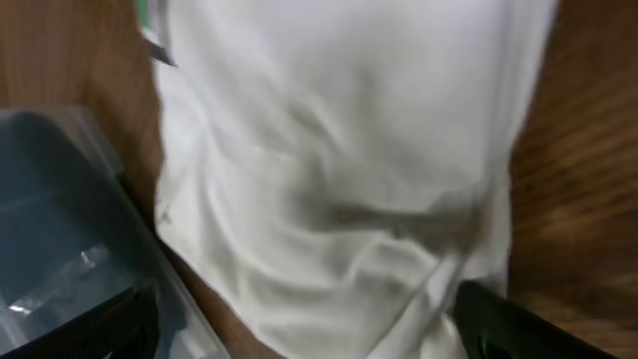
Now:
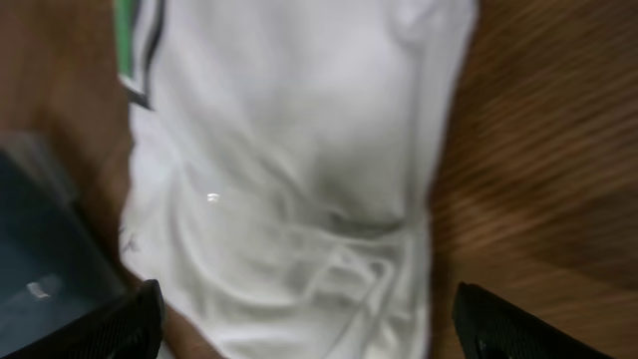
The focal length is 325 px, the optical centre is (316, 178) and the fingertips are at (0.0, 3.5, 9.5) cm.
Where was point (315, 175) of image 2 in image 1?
[361, 126]
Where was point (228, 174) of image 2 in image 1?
[258, 131]
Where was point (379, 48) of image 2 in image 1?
out of view
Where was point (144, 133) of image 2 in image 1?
[169, 93]
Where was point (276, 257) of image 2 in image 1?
[314, 232]
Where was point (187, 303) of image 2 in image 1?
[220, 280]
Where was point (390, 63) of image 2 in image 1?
out of view
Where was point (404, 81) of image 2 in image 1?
out of view
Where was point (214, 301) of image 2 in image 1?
[247, 279]
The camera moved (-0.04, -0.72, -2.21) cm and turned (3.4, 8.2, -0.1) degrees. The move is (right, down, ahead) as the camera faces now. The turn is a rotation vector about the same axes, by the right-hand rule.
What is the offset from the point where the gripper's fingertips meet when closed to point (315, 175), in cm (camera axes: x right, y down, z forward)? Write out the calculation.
Same point in image 1: (361, 126)
Lens distortion: small
With the camera's turn undone = (361, 126) rotated by (-3.4, -8.2, 0.1) degrees = (314, 146)
Shift in y = 146 - 175 = -29 px
Pixels from centre = 146 - 178 = -32 px
Depth = (focal length × move down - pixels from centre × move ahead) / shift = (325 × (-0.72) - (-32) × (-2.21)) / (-29) = (-234 - 70.72) / (-29) = -304.72 / (-29) = 10.5 cm
Right of the camera = (x - centre x) × depth / focal length = (315 - 316) × 10.5 / 325 = 0.0 cm
Down from the camera = (y - centre y) × depth / focal length = (175 - 178) × 10.5 / 325 = -0.1 cm
Offset = (right, down, depth) - fingertips = (0.0, -0.1, 10.5) - (0.0, 3.5, 9.5) = (0.0, -3.6, 1.0) cm
Between the fingers? no
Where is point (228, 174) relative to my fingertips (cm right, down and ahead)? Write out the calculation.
Same point in image 1: (258, 131)
Lens distortion: small
With the camera's turn undone = (258, 131) rotated by (-3.4, -8.2, 0.1) degrees = (209, 149)
Shift in y = 149 - 174 = -25 px
Pixels from centre = 149 - 178 = -29 px
Depth = (focal length × move down - pixels from centre × move ahead) / shift = (325 × (-0.72) - (-29) × (-2.21)) / (-25) = (-234 - 64.09) / (-25) = -298.09 / (-25) = 11.9 cm
Right of the camera = (x - centre x) × depth / focal length = (228 - 316) × 11.9 / 325 = -3.2 cm
Down from the camera = (y - centre y) × depth / focal length = (174 - 178) × 11.9 / 325 = -0.1 cm
Offset = (right, down, depth) - fingertips = (-3.2, -0.1, 11.9) - (0.0, 3.5, 9.5) = (-3.2, -3.6, 2.4) cm
Between the fingers? no
